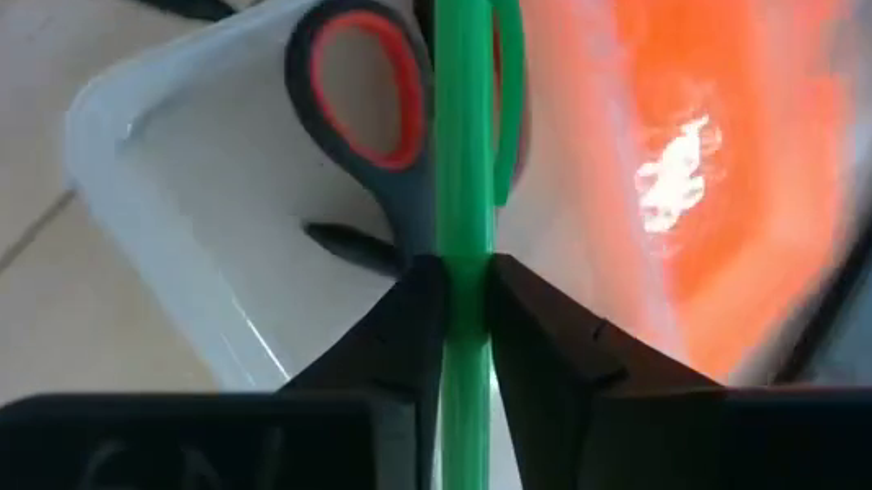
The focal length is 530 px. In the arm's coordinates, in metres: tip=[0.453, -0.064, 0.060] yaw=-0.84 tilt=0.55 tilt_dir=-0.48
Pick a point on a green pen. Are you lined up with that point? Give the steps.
Green pen: at (462, 147)
Going straight down, the gripper lands at: (359, 223)
Error right in the picture ≈ -0.007 m (as if seen from straight overhead; perspective puts the point's pixel right of the landing spot)
Error up in the picture ≈ 0.028 m
Picture right, in the arm's axes = (cos(yaw), sin(yaw)) = (cos(-0.84), sin(-0.84)) = (0.667, -0.745)
Picture up, in the arm's axes = (-sin(yaw), cos(yaw)) = (0.745, 0.667)
Move = error right × picture right + error up × picture up = -0.007 × (0.667, -0.745) + 0.028 × (0.745, 0.667) = (0.016, 0.024) m
Target = tip + move = (0.453, -0.064) + (0.016, 0.024) = (0.469, -0.040) m
Length of the move = √(0.016² + 0.024²) = 0.029 m
Lined up (within 0.02 m)? 0.029 ≥ 0.02, so no
